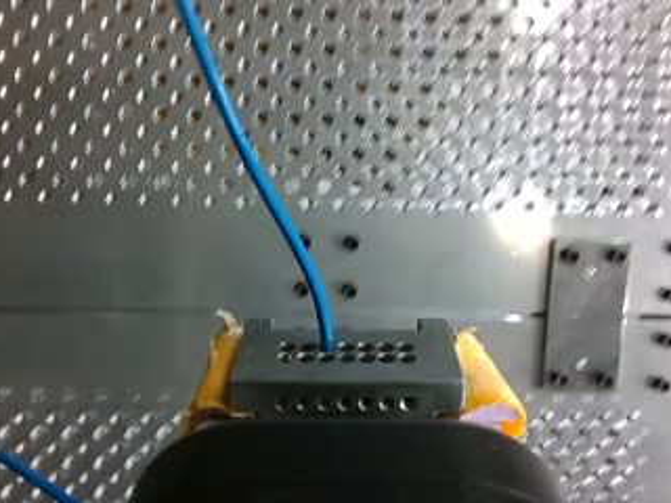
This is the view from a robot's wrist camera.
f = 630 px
Question: Compared with the grey connector at 347,380, is the surface at 613,441 farther from the camera? Answer yes or no.
Answer: yes

Question: Quick one: depth of the surface at 516,338? In meters, please. Just the number.
Answer: 0.414

Question: Tell me how far into the scene the surface at 598,286 sits, measured from the camera. In meters, please. Just the number.
Answer: 0.407

Question: Guess how far the surface at 256,258 is from the lens. In meters, please. Just the number.
Answer: 0.398

